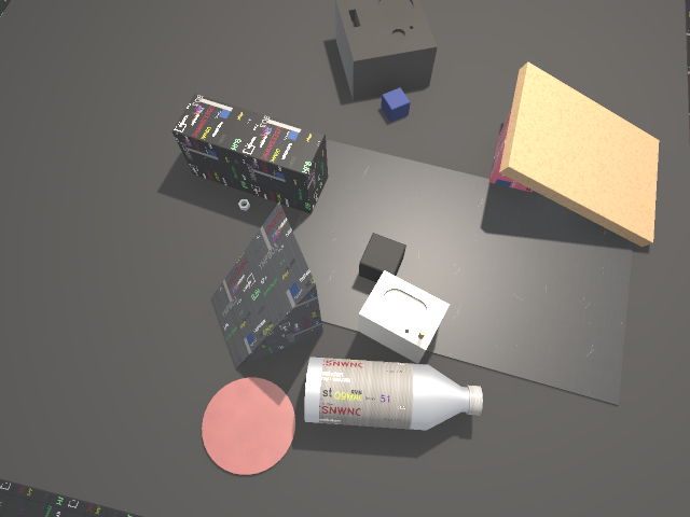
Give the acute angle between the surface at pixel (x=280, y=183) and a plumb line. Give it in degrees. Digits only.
0
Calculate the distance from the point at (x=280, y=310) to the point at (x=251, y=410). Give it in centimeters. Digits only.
14
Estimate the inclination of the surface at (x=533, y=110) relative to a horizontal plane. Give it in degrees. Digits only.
23
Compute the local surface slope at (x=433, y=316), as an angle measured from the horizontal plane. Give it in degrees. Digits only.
1
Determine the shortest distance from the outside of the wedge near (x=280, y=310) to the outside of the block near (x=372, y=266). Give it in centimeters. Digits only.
7
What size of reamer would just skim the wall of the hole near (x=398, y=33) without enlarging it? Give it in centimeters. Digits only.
2
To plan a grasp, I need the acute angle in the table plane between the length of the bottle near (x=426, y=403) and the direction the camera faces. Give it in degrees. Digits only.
86
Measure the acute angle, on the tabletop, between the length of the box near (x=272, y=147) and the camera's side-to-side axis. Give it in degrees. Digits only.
21
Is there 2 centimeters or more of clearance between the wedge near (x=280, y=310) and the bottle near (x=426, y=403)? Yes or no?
Yes
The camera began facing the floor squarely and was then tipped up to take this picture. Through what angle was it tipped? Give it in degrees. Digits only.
23
